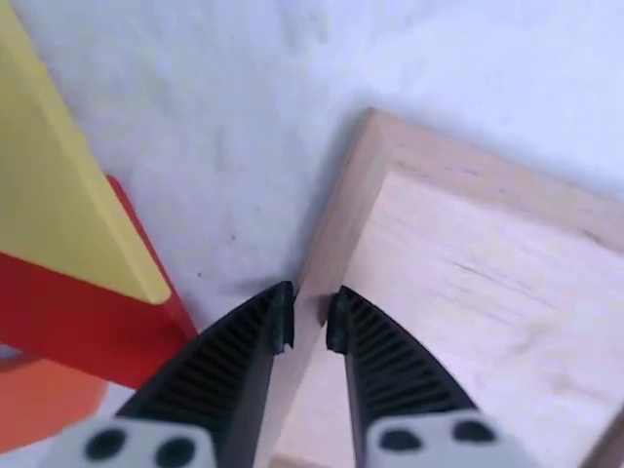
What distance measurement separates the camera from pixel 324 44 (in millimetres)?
101

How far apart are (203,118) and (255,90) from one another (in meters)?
0.015

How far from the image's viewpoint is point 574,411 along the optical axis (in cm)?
14.6

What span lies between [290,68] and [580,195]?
3.23 inches

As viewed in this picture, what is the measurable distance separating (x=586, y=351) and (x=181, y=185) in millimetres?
130

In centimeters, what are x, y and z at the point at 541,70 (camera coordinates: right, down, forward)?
(5.2, -3.8, 10.3)

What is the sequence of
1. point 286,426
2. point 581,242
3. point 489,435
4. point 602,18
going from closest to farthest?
point 489,435 < point 602,18 < point 581,242 < point 286,426

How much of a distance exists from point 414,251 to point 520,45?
57 mm

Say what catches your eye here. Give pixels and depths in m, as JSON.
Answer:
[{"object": "square wooden tray", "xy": [458, 283], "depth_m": 0.128}, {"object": "red triangle", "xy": [89, 332], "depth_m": 0.115}, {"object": "yellow triangle", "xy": [58, 186], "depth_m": 0.104}]

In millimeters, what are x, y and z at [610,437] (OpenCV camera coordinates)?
(99, 70, 150)

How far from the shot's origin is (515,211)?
4.67 inches

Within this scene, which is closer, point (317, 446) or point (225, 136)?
point (225, 136)

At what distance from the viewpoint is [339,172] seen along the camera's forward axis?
0.112 metres

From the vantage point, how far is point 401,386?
89 millimetres

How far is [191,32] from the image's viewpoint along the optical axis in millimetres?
100

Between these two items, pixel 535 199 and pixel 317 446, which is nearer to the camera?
pixel 535 199

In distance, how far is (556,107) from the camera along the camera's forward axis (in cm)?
10.6

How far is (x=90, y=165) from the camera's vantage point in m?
0.104
